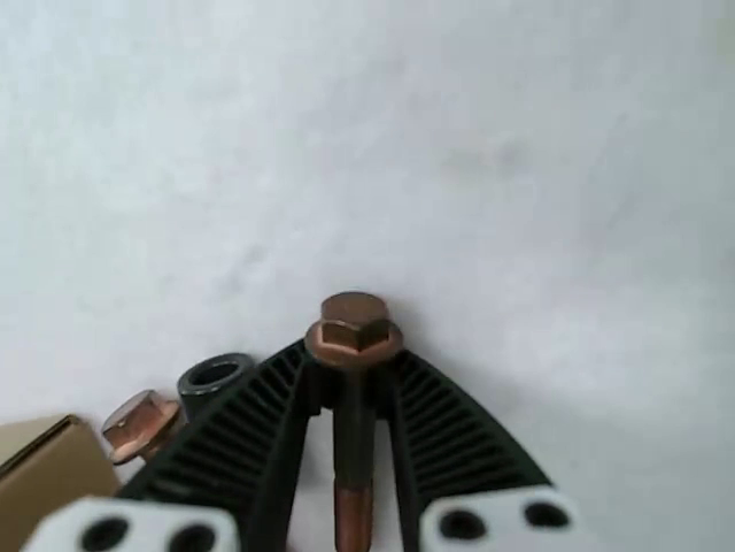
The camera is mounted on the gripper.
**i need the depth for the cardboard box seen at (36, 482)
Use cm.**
Somewhere near 13.9 centimetres.

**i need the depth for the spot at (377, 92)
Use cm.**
Somewhere near 10.9 centimetres.

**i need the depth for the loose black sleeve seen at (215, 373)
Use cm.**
Somewhere near 13.4 centimetres.

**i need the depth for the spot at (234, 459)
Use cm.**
Somewhere near 8.9 centimetres.

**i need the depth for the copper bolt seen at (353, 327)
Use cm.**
Somewhere near 10.8 centimetres.

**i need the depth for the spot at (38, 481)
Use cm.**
Somewhere near 14.0 centimetres.

